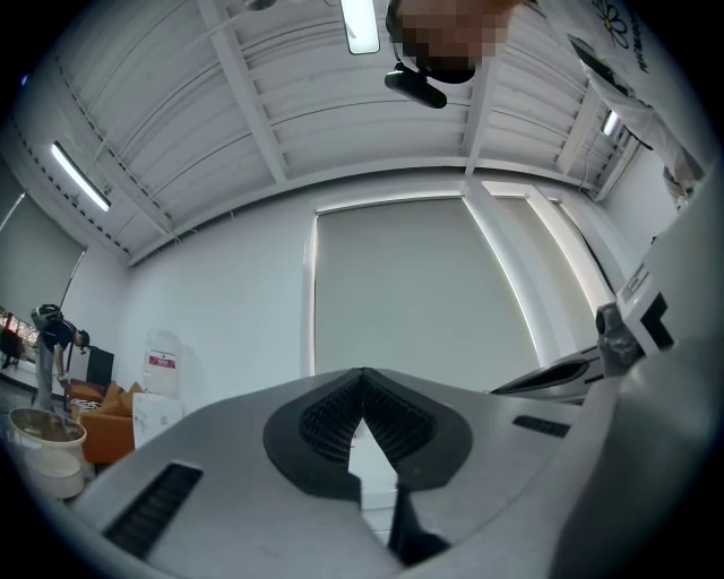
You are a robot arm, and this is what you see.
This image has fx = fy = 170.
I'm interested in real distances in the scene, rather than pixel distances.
what is distance between the point at (x=294, y=259) and the point at (x=419, y=285)
Answer in a sentence.

The 3D distance between the point at (x=294, y=259) and the point at (x=419, y=285) comes to 0.9 m.

Are the camera and the point at (x=265, y=173) more than 3 m apart? Write 1 for yes and 0 for no.

0

Give me the range from the camera to the point at (x=487, y=249). Answer in a sentence.

The photo places the point at (x=487, y=249) at a depth of 1.2 m.

What distance is the point at (x=387, y=148) from the camera at? Answer in a sentence.

The estimated depth of the point at (x=387, y=148) from the camera is 1.4 m.

How far does the point at (x=294, y=259) lie from the point of view of this shot? Answer in a sentence.

Seen from the camera, the point at (x=294, y=259) lies at a depth of 1.2 m.

